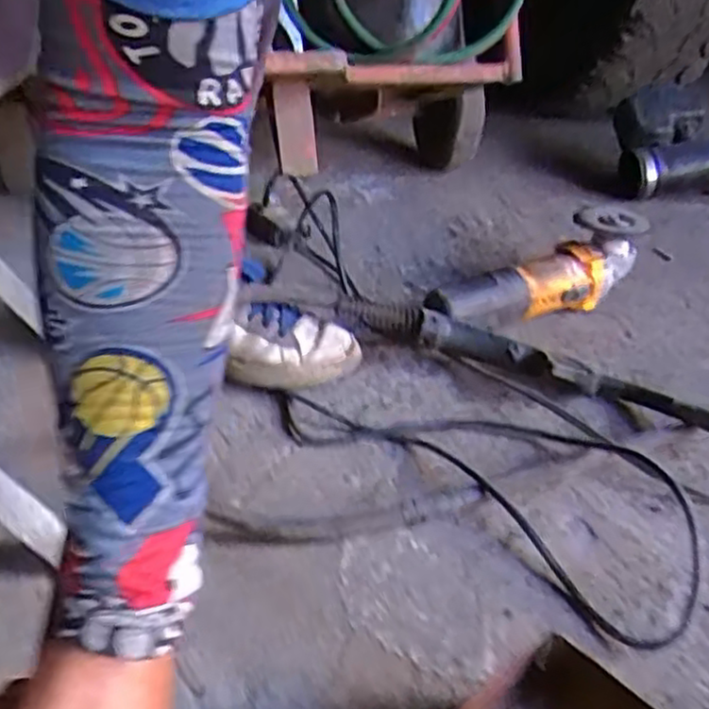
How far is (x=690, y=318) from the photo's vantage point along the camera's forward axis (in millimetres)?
872

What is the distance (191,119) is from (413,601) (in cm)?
35.1

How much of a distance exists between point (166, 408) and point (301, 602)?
24.0cm

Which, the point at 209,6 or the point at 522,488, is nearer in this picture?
the point at 209,6

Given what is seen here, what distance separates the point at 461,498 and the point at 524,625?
0.370 ft

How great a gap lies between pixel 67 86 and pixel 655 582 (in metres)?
0.495

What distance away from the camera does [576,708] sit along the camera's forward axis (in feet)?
1.275

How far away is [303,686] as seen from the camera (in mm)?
445

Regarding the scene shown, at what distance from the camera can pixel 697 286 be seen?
958 mm

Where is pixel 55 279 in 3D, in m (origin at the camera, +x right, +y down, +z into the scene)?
(-0.125, -0.031, 0.306)

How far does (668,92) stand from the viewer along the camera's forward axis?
48.98 inches

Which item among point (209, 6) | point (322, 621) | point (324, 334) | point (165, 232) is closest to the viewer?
point (209, 6)

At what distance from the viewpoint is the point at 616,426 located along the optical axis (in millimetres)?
688

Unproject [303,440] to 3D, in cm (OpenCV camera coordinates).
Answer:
(-4.5, 7.5, 64.0)

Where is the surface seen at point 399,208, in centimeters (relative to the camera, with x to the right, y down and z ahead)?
(6.8, -21.8, 109.2)

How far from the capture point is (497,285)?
792 mm

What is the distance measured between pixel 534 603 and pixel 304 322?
33.4 centimetres

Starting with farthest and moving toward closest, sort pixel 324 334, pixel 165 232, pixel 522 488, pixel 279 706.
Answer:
pixel 324 334 → pixel 522 488 → pixel 279 706 → pixel 165 232

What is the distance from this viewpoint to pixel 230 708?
429 mm

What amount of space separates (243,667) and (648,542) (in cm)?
31.9

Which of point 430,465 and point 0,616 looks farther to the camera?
point 430,465

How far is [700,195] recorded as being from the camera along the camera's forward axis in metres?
1.227

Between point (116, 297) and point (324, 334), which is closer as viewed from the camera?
point (116, 297)
